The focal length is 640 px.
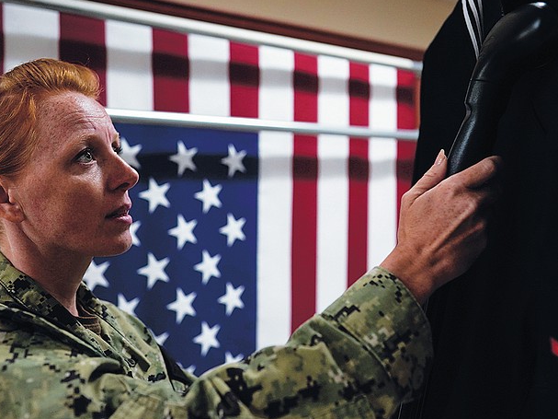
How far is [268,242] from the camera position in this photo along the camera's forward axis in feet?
6.33

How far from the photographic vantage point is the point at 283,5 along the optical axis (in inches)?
123

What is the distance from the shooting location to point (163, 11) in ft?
8.67

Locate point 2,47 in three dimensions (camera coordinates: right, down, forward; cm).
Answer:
(-66, -39, 154)

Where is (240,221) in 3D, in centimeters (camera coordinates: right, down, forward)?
(-11, 3, 187)

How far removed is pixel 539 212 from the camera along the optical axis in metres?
0.62

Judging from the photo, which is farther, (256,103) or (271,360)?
(256,103)

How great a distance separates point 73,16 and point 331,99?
33.3 inches

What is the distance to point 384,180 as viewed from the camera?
7.24ft

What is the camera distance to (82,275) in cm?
100

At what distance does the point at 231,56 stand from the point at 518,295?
1.36 m

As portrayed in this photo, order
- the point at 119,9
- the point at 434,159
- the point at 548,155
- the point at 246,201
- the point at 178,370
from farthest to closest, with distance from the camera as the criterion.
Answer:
the point at 246,201 > the point at 119,9 > the point at 178,370 > the point at 434,159 > the point at 548,155

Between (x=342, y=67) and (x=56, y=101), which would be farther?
(x=342, y=67)

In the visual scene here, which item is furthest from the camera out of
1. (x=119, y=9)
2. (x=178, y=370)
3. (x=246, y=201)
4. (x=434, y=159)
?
(x=246, y=201)

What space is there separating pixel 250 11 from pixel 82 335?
2.37 meters

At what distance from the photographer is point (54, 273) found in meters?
0.97

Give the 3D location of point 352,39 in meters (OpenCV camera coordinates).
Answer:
(0.39, -0.89, 3.32)

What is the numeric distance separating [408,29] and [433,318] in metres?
3.30

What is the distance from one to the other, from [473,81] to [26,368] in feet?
1.79

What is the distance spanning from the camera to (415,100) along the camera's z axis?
7.64 feet

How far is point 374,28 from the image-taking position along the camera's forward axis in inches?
138

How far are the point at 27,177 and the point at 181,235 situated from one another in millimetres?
846

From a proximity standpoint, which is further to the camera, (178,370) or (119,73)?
(119,73)
